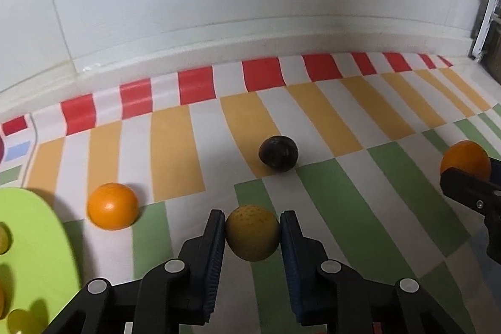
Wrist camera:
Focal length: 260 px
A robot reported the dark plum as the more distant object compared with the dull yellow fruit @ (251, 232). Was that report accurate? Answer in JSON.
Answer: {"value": "yes"}
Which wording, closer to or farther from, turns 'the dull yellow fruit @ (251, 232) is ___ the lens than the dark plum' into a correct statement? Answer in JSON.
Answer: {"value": "closer to"}
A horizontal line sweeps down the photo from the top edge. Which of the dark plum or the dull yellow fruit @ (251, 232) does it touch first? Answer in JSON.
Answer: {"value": "the dark plum"}
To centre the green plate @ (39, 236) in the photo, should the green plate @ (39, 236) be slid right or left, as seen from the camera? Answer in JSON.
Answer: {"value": "right"}
